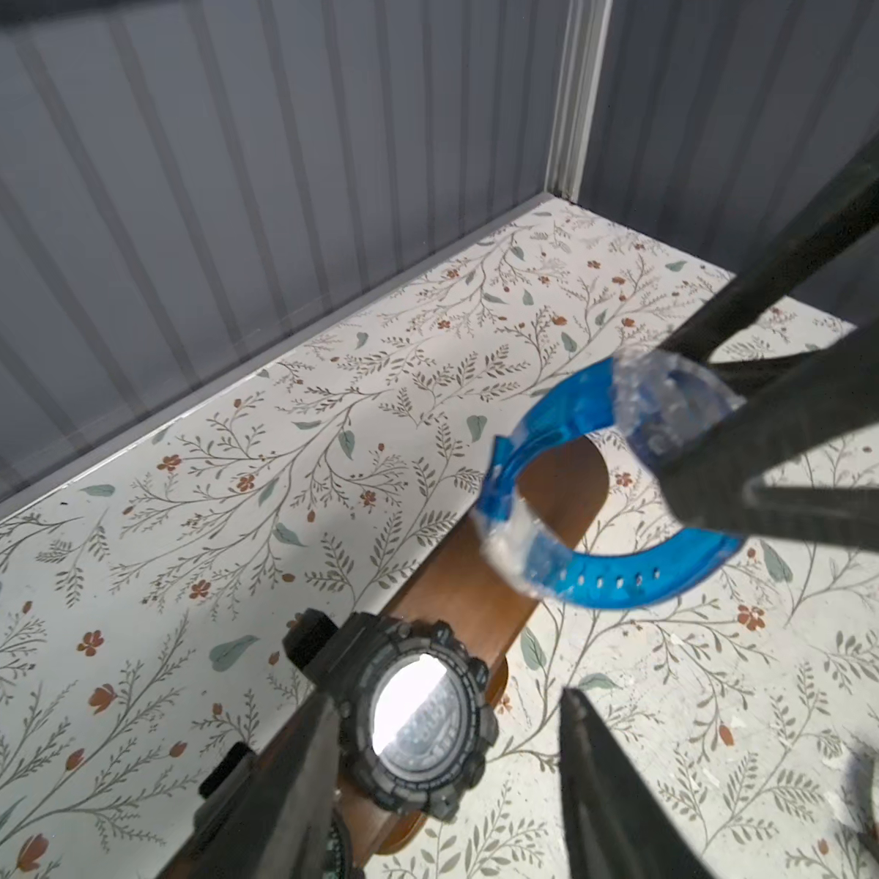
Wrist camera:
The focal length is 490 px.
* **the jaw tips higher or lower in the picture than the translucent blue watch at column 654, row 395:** Lower.
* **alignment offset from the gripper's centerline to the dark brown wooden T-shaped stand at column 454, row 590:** Right 0.7 cm / down 4.9 cm.
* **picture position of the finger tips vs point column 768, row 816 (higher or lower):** Higher.
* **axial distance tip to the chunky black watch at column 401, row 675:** 4.7 cm.
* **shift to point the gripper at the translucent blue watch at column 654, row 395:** Right 5.0 cm / up 4.5 cm.
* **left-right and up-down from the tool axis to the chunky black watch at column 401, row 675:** Left 1.2 cm / down 4.8 cm.
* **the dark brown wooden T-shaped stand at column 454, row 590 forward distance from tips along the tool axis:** 8.5 cm.
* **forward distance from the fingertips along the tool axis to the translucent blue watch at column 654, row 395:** 4.3 cm.
